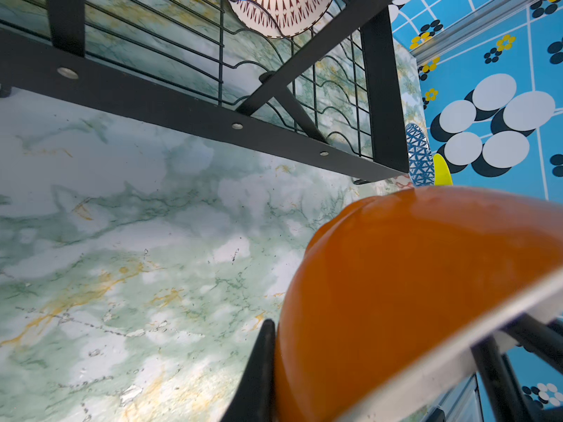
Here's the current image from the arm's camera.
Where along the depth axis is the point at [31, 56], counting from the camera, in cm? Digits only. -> 10.8
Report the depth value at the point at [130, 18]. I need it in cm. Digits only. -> 19.0
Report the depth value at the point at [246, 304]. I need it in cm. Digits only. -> 23.0
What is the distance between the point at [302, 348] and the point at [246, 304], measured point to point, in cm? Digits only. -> 18.0
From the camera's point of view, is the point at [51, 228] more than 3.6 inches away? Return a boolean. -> True
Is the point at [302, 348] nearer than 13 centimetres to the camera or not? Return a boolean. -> True
